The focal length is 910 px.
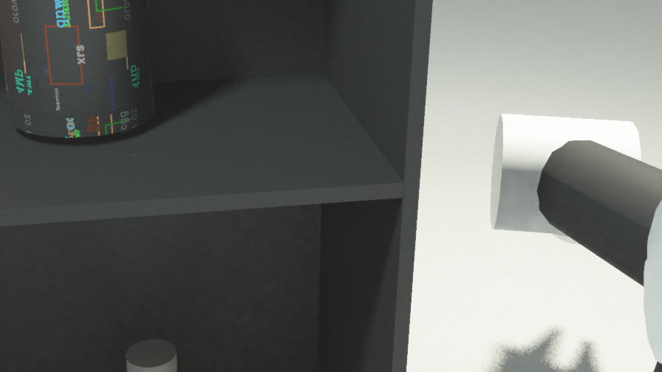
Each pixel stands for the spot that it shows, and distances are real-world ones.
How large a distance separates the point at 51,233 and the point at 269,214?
0.147 meters

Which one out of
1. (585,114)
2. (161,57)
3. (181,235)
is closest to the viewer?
(161,57)

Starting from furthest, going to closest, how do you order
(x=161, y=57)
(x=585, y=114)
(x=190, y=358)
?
(x=585, y=114) > (x=190, y=358) > (x=161, y=57)

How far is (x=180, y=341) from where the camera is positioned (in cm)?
66.2

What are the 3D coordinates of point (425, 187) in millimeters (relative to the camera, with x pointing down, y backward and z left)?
(1, -1179, -122)

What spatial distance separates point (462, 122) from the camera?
4.626ft

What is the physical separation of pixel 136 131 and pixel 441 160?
2.654 feet

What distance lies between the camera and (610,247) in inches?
19.19

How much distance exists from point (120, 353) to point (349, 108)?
0.260 m

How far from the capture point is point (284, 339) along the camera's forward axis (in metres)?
0.682

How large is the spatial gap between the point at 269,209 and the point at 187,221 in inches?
2.25

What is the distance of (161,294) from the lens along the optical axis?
64.3cm

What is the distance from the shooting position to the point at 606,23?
204.7 centimetres

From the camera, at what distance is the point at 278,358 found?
0.687 metres

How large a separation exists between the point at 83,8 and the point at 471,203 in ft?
2.491

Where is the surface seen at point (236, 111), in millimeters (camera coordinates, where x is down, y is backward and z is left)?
(-43, -532, 56)

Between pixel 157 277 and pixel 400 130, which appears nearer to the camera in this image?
pixel 400 130

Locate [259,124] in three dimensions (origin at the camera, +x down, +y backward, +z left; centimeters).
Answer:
(-3.5, -51.4, 4.0)

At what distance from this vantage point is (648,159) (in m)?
1.290

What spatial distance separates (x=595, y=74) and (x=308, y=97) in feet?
4.023

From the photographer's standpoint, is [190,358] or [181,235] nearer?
[181,235]

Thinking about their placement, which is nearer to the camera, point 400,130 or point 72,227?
point 400,130

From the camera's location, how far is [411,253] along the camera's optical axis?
1.510 ft
